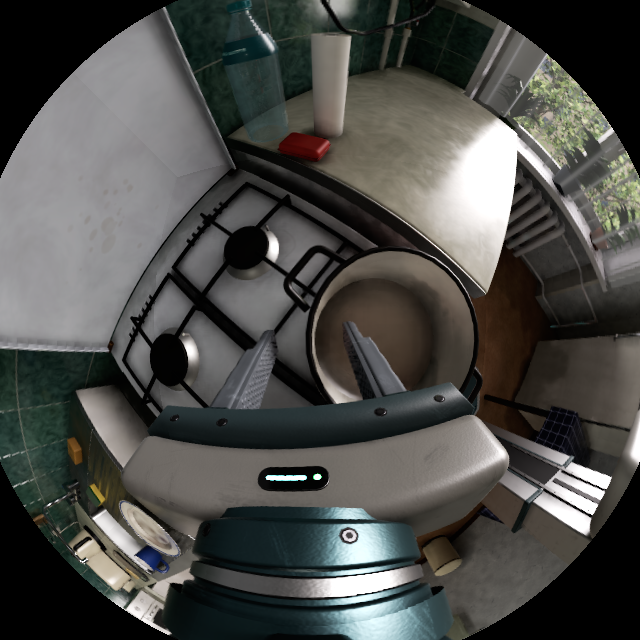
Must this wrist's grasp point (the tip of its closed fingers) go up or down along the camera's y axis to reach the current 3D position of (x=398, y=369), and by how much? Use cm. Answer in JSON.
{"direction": "down", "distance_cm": 4.9}

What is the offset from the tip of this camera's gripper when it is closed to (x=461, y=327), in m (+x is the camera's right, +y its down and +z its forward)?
(0.166, -0.009, -0.011)

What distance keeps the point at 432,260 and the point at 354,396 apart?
0.19 m

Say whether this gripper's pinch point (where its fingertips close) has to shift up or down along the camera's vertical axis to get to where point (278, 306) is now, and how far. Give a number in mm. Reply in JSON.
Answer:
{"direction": "up", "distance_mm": 37}

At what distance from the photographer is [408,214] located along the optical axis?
295 millimetres

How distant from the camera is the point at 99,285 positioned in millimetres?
215

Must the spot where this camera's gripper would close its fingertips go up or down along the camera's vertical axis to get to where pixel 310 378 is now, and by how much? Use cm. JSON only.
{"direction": "down", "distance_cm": 6.9}

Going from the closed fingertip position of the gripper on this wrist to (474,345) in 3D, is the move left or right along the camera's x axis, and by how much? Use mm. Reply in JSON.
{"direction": "right", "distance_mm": 165}

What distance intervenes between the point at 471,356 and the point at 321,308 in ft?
0.58

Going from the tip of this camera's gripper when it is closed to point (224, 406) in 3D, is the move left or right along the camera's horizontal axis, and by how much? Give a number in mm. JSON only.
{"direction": "left", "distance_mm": 37}

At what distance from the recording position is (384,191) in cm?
30.0

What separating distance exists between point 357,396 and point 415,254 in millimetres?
184

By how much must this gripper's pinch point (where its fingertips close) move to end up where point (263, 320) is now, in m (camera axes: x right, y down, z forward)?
(-0.075, -0.016, 0.105)

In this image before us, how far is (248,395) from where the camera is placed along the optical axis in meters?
0.11

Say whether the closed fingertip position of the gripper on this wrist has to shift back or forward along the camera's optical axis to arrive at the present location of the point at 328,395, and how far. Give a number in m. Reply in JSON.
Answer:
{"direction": "back", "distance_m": 0.041}

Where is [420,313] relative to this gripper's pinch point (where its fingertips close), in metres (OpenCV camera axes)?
(0.150, -0.026, 0.064)

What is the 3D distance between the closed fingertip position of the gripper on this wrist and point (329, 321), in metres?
0.07

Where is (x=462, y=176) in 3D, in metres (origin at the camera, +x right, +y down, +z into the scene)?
(0.310, -0.312, 0.309)

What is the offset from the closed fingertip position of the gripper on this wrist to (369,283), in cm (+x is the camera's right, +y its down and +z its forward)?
(7.7, -6.6, 6.7)

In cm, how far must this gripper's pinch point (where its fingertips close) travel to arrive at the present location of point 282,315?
11.7
